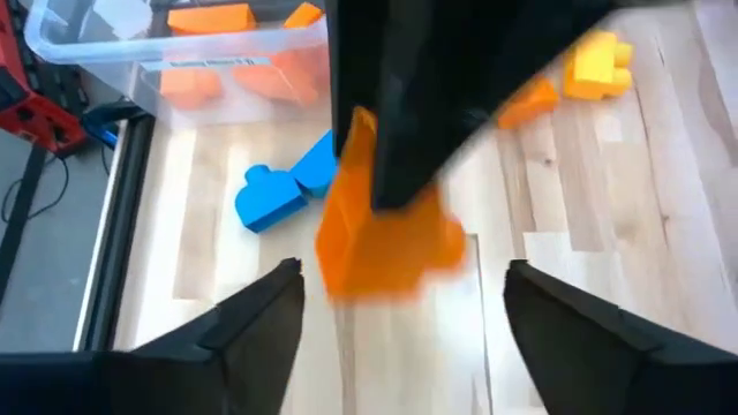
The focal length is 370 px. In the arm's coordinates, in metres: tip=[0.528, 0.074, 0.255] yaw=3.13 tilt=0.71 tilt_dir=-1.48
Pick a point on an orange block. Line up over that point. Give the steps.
Orange block: at (377, 248)
Spot straight below the gripper: (406, 277)
Offset right in the picture ≈ -0.007 m
Offset up in the picture ≈ 0.006 m
Picture right, in the arm's axes = (cos(yaw), sin(yaw)) = (cos(3.13), sin(3.13)) = (-1.000, 0.012)
Picture up, in the arm's axes = (-sin(yaw), cos(yaw)) = (-0.012, -1.000)
Move = offset right * picture right + offset up * picture up = -0.007 * (-1.000, 0.012) + 0.006 * (-0.012, -1.000) = (0.007, -0.006) m
Target = tip + move = (0.528, 0.074) + (0.007, -0.006) = (0.535, 0.068) m
Distance to move = sqrt(0.007^2 + (-0.006)^2) = 0.009 m
Already lined up (within 0.02 m)? 0.009 < 0.02, so yes
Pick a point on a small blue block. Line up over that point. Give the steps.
Small blue block: at (270, 200)
Spot straight below the gripper: (406, 277)
Offset right in the picture ≈ -0.130 m
Offset up in the picture ≈ 0.116 m
Picture right, in the arm's axes = (cos(yaw), sin(yaw)) = (cos(3.13), sin(3.13)) = (-1.000, 0.012)
Picture up, in the arm's axes = (-sin(yaw), cos(yaw)) = (-0.012, -1.000)
Move = offset right * picture right + offset up * picture up = -0.130 * (-1.000, 0.012) + 0.116 * (-0.012, -1.000) = (0.129, -0.118) m
Target = tip + move = (0.528, 0.074) + (0.129, -0.118) = (0.657, -0.044) m
Distance to move = sqrt(0.129^2 + (-0.118)^2) = 0.175 m
Already lined up (within 0.02 m)? 0.175 >= 0.02, so no
